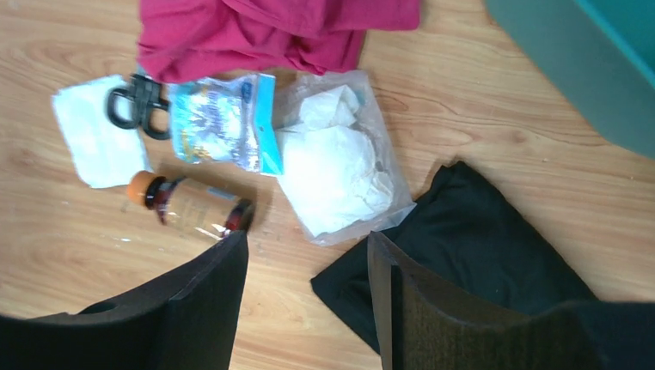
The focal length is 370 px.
- Does the gap between the lens and point <372, 227> exceed 60 centimetres? Return JSON.
- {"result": false}
- Does the gap between the lens and point <619, 227> exceed 10 centimetres? Return JSON.
- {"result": true}
- Does the gap between the lens and point <571, 262> exceed 20 centimetres? Return JSON.
- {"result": true}
- Does the gap between the lens and point <623, 179> exceed 50 centimetres? Return JSON.
- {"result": false}
- Does the gap between the lens and point <346, 125> exceed 20 centimetres? Return JSON.
- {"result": true}
- Does the gap between the lens and point <427, 287> exceed 20 centimetres? Return JSON.
- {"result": false}
- distance camera point <415, 69>
Answer in cm. Return JSON.
- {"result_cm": 26.1}
